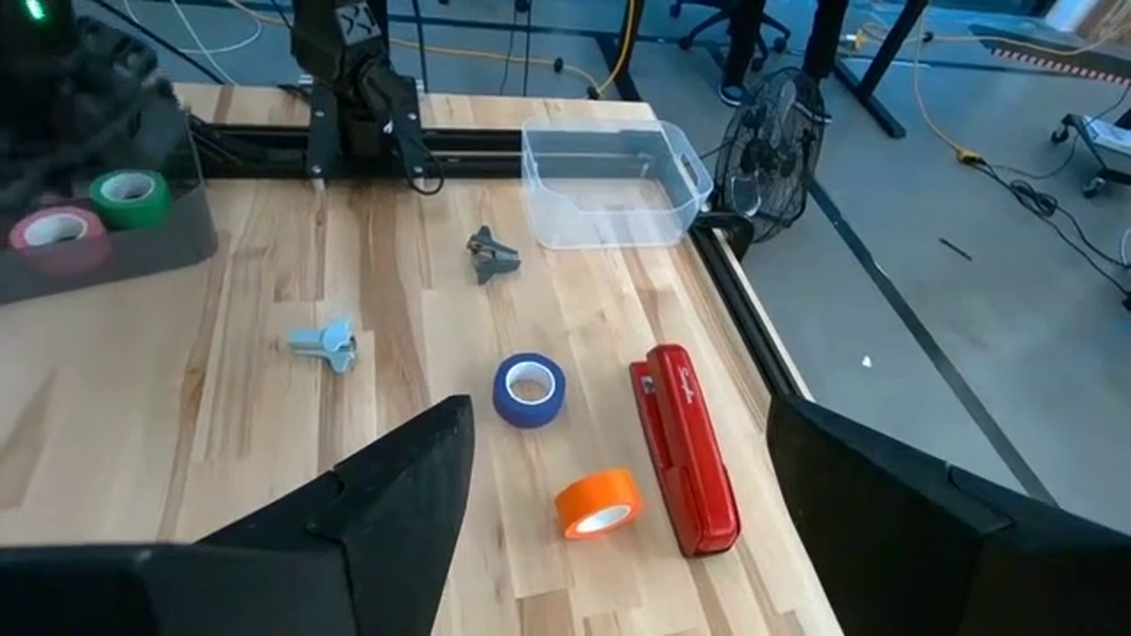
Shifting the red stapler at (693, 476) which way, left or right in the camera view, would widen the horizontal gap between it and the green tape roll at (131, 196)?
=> right
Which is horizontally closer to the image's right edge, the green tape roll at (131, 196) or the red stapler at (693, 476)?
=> the red stapler
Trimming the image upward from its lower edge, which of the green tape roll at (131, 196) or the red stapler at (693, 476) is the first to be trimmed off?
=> the red stapler
